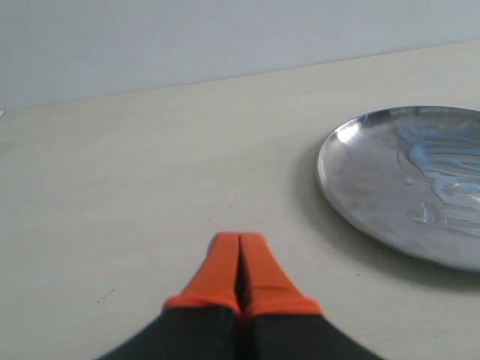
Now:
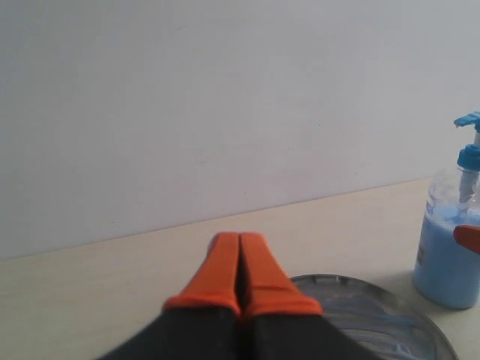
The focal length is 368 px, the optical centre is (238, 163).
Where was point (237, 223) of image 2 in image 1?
[325, 69]
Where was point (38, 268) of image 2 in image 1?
[128, 102]
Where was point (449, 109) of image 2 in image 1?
out of view
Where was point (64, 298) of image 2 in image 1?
[152, 123]
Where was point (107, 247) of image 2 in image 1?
[191, 89]
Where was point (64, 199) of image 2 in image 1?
[147, 33]
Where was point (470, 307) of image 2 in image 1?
out of view
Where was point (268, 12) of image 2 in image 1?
out of view
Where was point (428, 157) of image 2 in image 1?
out of view
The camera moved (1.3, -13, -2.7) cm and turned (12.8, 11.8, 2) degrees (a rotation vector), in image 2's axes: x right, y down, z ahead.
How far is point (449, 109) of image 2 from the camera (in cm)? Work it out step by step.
In image 1: out of view, so can't triangulate
Depth ≈ 78.2 cm
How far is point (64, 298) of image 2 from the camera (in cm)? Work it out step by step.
In image 1: (152, 123)
Lens distortion: small
Without the rotation = (152, 123) rotated by (-12.8, -11.8, -2) degrees = (66, 211)
Parallax in y = 211 − 298 = -87 px
Pixels from centre = 211 − 163 = 48 px
Depth = (focal length × move down − pixels from centre × move ahead) ÷ parallax = (368 × (-13) − 48 × (-2.7)) ÷ (-87) = (-4784 − (-129.6)) ÷ (-87) = -4654.4 ÷ (-87) = 53.5 cm
